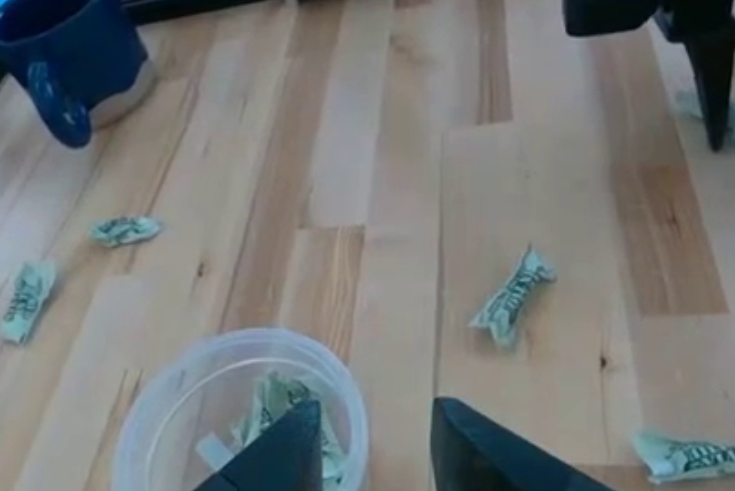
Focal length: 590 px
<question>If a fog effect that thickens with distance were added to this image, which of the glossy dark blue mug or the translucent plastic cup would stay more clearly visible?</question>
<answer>the translucent plastic cup</answer>
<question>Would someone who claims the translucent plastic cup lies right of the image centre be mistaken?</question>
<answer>yes</answer>
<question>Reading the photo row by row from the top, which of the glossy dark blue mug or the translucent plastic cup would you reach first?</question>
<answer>the glossy dark blue mug</answer>
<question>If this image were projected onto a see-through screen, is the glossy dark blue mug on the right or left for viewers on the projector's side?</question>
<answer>left</answer>
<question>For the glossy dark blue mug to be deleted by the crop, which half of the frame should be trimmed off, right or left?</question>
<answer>left</answer>
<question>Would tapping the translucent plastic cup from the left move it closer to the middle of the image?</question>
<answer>yes</answer>
